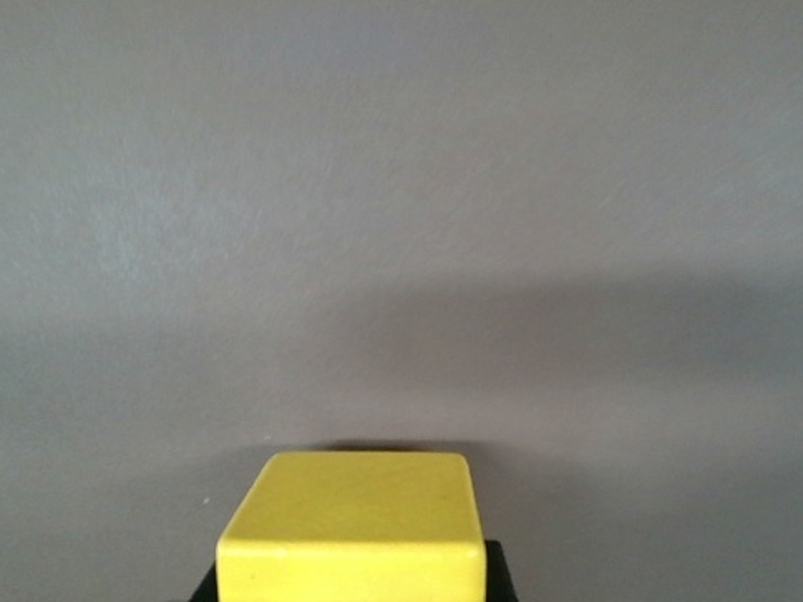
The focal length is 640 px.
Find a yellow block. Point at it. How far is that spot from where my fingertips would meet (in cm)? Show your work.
Where the fingertips would meet: at (368, 576), depth: about 16.4 cm
Yellow block: at (352, 551), depth: about 11.6 cm
Ahead = object depth - fingertip depth = 11.6 - 16.4 = -4.8 cm
Right of the fingertips: about 0.0 cm
Down from the fingertips: about -2.2 cm
Straight-line distance = sqrt(ahead^2 + right^2 + down^2) = sqrt((-4.8)^2 + 0.0^2 + (-2.2)^2) = 5.3 cm
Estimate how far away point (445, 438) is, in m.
0.17
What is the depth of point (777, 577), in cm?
16.9
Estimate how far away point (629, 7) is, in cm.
15.4
